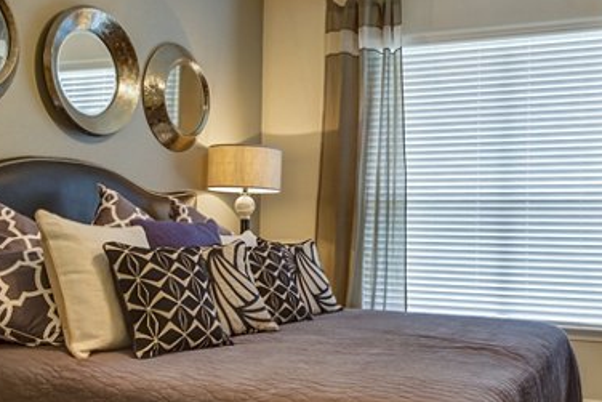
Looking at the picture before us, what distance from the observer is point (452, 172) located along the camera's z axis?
3.89 metres

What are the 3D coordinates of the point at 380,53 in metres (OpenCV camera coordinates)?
(0.50, -0.92, 3.99)

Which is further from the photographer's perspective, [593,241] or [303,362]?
[593,241]

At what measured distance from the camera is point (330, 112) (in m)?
4.10

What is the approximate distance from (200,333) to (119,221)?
750 millimetres

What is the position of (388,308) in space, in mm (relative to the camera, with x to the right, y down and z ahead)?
(530, 650, 3849)

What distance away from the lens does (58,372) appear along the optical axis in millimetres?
1781

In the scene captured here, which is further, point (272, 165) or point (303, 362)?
point (272, 165)

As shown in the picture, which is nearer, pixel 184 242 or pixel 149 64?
pixel 184 242

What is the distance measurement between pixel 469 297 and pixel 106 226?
226cm

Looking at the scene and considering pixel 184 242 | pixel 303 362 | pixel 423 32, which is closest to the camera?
pixel 303 362

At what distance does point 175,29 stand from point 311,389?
8.47 feet

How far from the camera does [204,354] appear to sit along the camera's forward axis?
1.95 meters

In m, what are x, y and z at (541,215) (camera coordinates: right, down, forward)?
(1.39, 0.08, 3.64)

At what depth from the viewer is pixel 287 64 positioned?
4.38 metres

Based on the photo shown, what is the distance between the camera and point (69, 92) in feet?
9.43

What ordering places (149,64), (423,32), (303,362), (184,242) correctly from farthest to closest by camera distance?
(423,32) > (149,64) > (184,242) > (303,362)

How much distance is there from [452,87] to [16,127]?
2.46 meters

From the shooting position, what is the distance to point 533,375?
190 cm

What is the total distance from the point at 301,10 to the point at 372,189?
134cm

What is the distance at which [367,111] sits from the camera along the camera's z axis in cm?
397

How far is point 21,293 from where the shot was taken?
203cm

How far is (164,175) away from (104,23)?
0.84m
